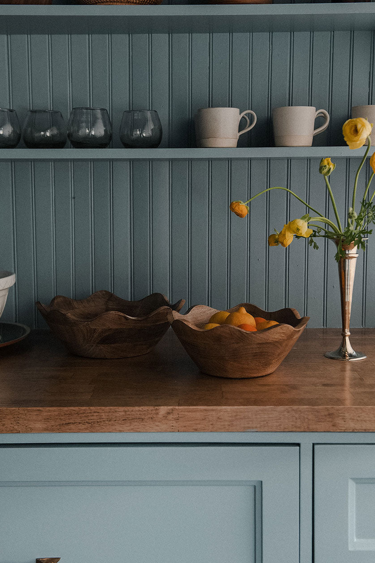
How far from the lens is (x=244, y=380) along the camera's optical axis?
1.21 m

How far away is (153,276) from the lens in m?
1.71

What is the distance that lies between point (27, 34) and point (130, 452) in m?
1.23

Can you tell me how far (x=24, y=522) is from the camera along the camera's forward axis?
1.08 meters

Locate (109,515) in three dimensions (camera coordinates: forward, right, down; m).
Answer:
(1.08, -0.15, 0.44)

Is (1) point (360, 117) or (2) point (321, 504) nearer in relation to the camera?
(2) point (321, 504)

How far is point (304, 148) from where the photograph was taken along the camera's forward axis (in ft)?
4.70

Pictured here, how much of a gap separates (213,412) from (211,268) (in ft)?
2.34

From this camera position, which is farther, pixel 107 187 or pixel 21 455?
pixel 107 187

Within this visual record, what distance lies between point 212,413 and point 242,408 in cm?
6

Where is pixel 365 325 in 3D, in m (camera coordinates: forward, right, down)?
(1.70, 0.54, 0.13)

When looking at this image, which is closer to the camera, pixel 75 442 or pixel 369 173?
pixel 75 442

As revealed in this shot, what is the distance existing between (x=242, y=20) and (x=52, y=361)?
100cm

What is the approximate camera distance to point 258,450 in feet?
3.48

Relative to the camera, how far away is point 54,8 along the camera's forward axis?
1404 mm

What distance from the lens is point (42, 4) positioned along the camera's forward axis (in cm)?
146

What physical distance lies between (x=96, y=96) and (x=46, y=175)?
276 millimetres

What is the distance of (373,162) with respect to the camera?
1.21 m

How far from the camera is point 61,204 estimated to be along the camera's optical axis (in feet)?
5.57

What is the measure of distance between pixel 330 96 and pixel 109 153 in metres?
0.68

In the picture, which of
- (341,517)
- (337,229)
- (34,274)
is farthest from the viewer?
(34,274)

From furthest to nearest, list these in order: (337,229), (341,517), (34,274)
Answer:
(34,274), (337,229), (341,517)

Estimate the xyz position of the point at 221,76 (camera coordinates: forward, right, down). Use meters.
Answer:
(1.64, 0.10, -0.60)
